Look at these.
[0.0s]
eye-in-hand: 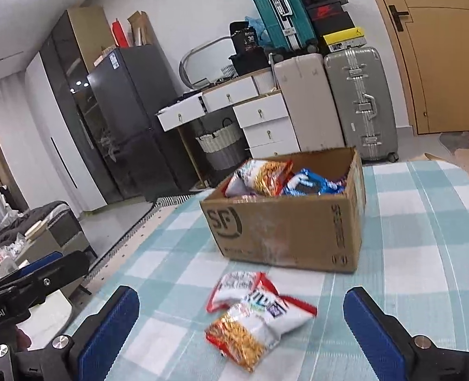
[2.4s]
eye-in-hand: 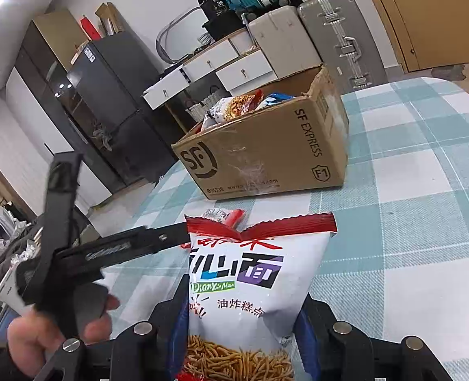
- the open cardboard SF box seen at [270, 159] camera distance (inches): 11
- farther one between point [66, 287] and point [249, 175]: point [249, 175]
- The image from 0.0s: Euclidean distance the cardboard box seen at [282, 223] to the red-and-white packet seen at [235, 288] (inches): 4
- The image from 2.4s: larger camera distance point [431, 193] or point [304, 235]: point [431, 193]
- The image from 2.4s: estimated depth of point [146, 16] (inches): 75
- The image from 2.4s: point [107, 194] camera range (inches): 125
